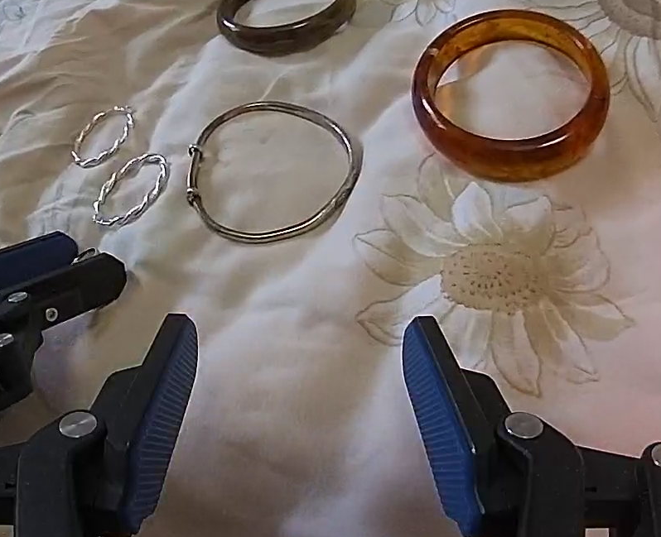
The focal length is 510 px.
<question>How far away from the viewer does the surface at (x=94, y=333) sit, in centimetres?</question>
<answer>17.6</answer>
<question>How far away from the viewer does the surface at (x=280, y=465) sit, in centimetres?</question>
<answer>14.0</answer>
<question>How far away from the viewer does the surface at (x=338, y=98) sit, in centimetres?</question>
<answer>20.8</answer>
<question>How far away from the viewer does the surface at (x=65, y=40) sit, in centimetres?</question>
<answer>24.1</answer>
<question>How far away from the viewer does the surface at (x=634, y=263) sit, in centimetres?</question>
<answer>14.1</answer>
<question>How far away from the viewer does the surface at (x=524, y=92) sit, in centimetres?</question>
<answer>17.2</answer>
